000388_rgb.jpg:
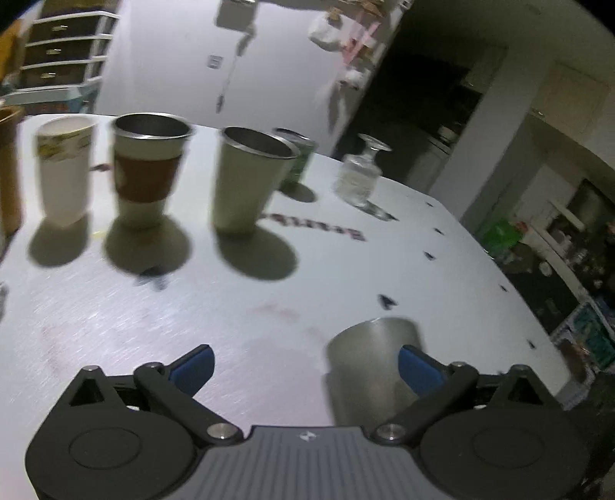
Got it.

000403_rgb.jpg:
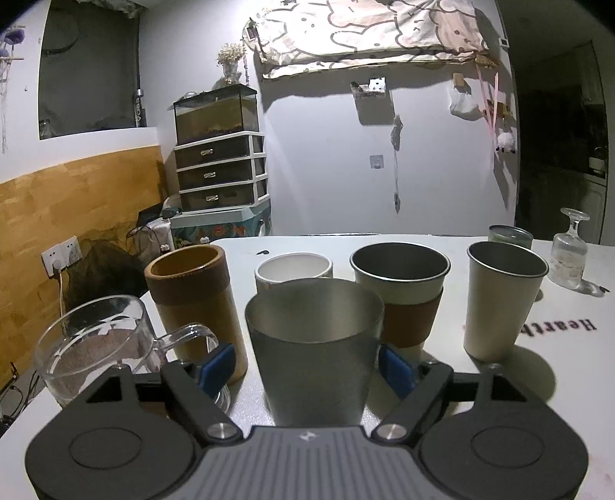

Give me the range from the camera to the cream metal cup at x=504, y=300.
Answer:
199 mm.
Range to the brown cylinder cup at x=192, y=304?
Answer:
206 mm.
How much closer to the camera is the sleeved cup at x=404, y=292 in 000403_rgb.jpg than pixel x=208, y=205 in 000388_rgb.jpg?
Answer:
126 mm.
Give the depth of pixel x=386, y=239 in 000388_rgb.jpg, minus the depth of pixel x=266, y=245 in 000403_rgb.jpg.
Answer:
-152 mm.
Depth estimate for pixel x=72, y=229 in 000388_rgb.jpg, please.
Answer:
210 mm.
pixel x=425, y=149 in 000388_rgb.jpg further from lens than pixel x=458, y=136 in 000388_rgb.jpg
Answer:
Yes.
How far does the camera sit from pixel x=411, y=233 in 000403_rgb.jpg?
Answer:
1171 mm.
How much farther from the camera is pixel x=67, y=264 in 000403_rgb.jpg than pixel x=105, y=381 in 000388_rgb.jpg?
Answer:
637 mm.
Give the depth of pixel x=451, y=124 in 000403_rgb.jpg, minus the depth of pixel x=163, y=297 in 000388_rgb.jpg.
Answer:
722 mm.
